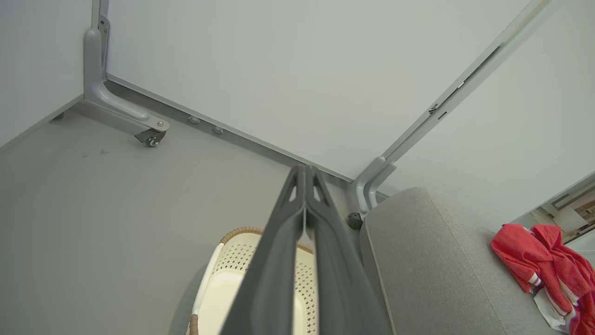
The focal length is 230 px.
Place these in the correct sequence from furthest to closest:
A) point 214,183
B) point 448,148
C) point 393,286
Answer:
point 448,148 → point 214,183 → point 393,286

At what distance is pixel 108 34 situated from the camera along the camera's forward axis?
0.577 m

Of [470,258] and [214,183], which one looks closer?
[470,258]

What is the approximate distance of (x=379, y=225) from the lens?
68.0 centimetres

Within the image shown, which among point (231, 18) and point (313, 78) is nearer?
point (231, 18)

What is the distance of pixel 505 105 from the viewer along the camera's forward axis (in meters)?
0.762

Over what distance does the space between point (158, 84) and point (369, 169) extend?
791 millimetres

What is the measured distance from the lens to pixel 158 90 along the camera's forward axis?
687 millimetres

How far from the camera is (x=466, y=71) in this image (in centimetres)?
69.0

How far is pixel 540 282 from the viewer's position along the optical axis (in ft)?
1.390

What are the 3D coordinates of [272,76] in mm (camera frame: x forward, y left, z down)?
(674, 73, -250)

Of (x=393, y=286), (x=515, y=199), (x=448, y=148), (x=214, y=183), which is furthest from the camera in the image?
(x=515, y=199)

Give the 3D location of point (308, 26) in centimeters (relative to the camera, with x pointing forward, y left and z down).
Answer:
(59.6, -2.9, -35.4)

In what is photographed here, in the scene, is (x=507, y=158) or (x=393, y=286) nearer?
(x=393, y=286)

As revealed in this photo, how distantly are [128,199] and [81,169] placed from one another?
13.1 cm

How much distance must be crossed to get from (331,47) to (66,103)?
66.7 cm

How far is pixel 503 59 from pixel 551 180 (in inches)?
30.82

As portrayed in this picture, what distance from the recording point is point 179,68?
0.647 m

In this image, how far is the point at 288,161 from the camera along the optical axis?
94.8 cm

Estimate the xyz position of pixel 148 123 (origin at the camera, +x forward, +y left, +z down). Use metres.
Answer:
(0.612, 0.405, -0.100)

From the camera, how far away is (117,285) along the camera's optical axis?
0.407 m

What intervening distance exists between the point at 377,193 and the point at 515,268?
586 millimetres

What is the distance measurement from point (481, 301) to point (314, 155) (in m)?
0.611
